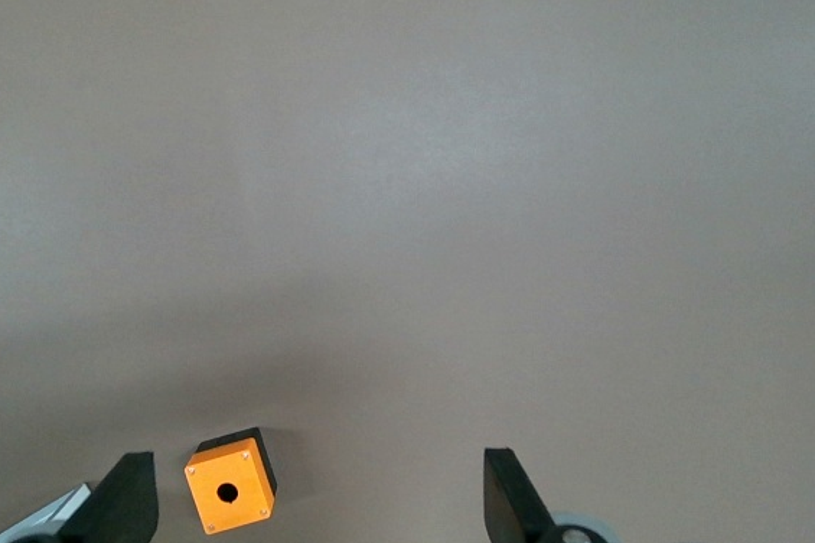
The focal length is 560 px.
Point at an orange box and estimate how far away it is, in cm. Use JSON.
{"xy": [230, 472], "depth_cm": 57.6}
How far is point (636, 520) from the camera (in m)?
0.65
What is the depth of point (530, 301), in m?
0.62
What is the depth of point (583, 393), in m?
0.63
